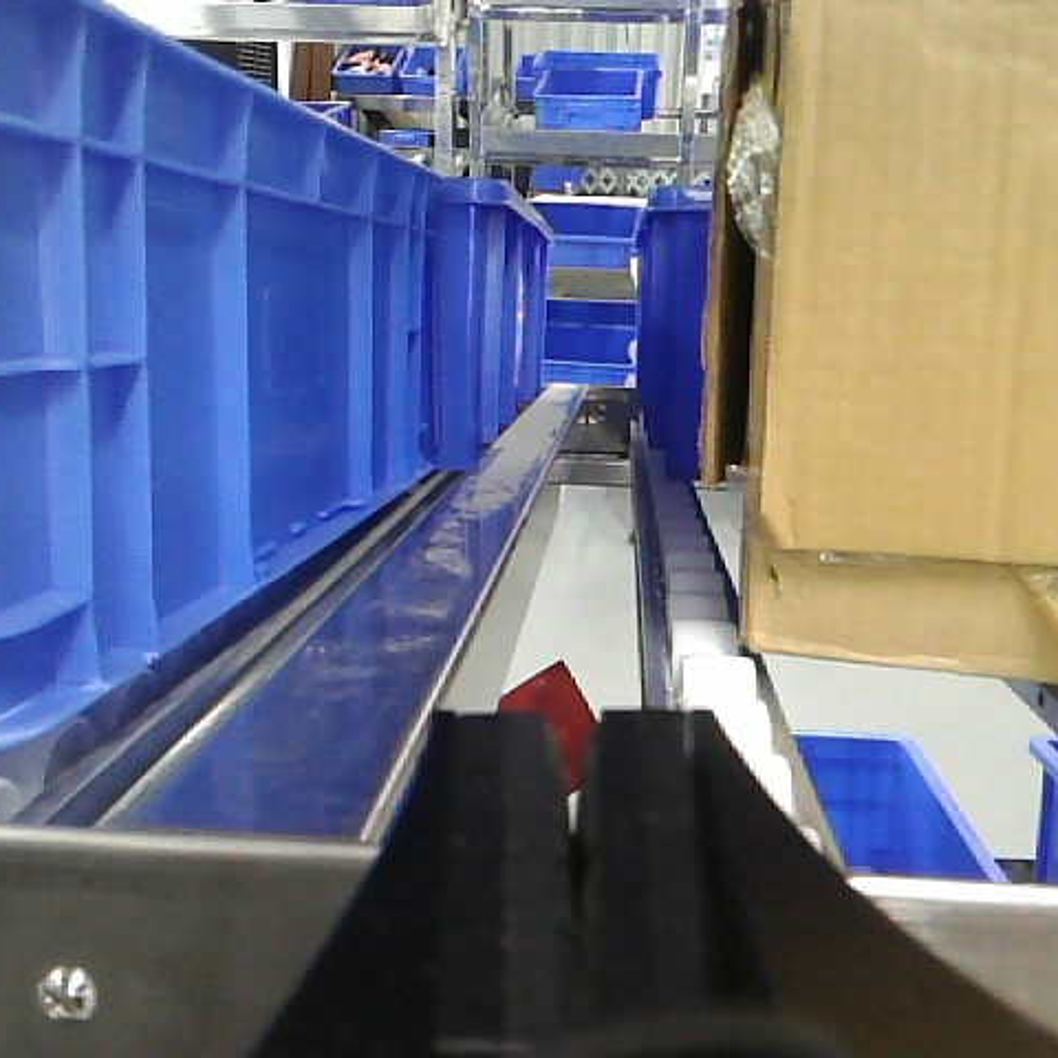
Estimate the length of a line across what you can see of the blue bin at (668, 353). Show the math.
Physical span ≈ 15.1 cm
Edge pixels: (665, 450), (675, 188)
Span in the image = √((675 - 665)² + (450 - 188)²) = 262 px
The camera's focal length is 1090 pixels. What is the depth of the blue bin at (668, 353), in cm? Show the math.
Distance from the camera = focal length × physical span / span in the image = 1090 × 15.1 / 262 = 62.8 cm
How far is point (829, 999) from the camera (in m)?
0.067
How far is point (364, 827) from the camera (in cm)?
21.8
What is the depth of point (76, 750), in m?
0.257
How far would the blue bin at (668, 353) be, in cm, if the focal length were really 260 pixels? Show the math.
Distance from the camera = focal length × physical span / span in the image = 260 × 15.1 / 262 = 15.0 cm
